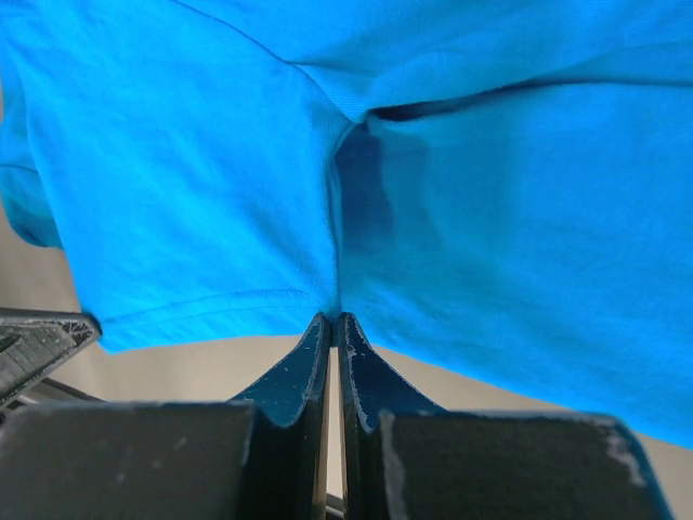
the depth at pixel column 383, row 234?
=> 16.3 centimetres
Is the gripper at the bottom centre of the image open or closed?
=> Nearly closed
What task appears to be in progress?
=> Folding or spreading out clothing
Would you say pixel column 72, row 284 or the shirt at column 325, row 293 is farther from the camera?
=> Pixel column 72, row 284
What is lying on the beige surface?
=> A blue garment
The shirt at column 325, row 293 from pixel column 350, row 35, distance?
=> 8.9 centimetres
What depth would a depth sensor at the camera report for pixel column 94, row 481?
=> 3.0 centimetres
